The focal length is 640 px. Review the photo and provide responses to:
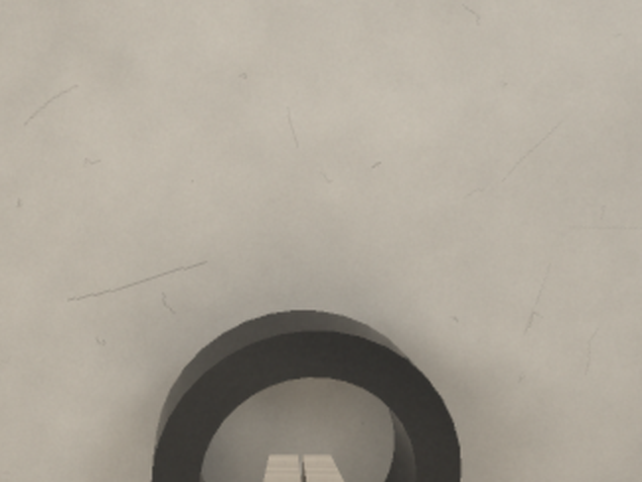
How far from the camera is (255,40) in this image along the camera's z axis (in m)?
0.220

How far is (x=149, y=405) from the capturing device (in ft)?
0.774

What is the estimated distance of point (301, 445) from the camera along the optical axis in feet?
0.824

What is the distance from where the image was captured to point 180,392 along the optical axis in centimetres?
21.9

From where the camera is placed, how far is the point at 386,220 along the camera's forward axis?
242mm

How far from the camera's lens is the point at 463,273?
0.252 metres
